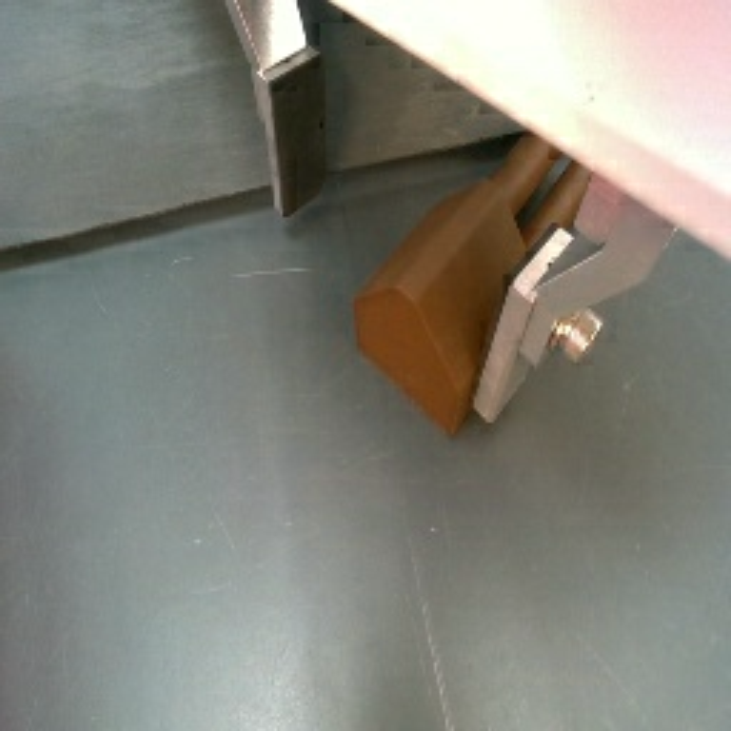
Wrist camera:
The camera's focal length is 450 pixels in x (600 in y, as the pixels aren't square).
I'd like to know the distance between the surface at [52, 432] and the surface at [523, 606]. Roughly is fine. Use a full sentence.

The direct distance between the surface at [52, 432] and the surface at [523, 606] works out to 15cm.

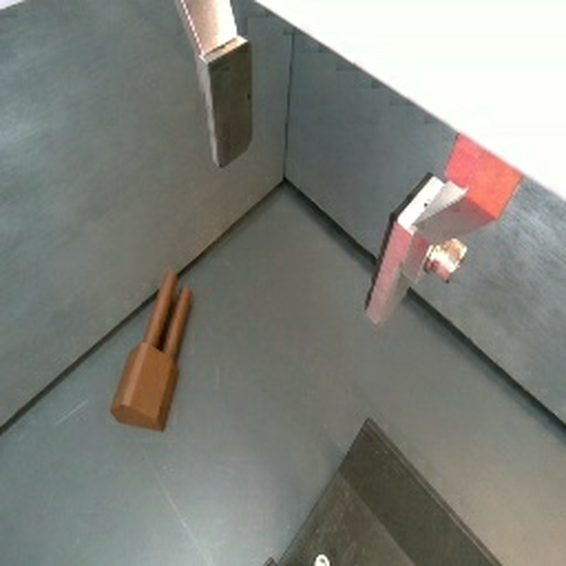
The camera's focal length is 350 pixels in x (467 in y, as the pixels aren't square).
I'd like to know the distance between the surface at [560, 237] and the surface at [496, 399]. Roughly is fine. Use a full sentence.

The direct distance between the surface at [560, 237] and the surface at [496, 399] works out to 11cm.

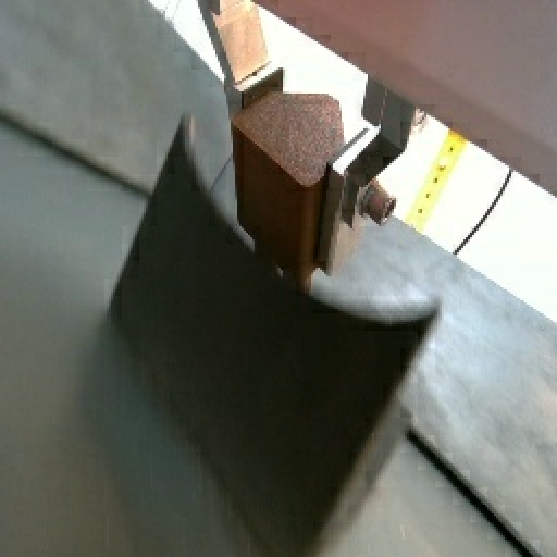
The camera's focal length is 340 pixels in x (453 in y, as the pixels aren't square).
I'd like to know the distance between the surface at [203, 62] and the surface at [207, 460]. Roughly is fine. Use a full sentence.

The direct distance between the surface at [203, 62] and the surface at [207, 460] works out to 49cm.

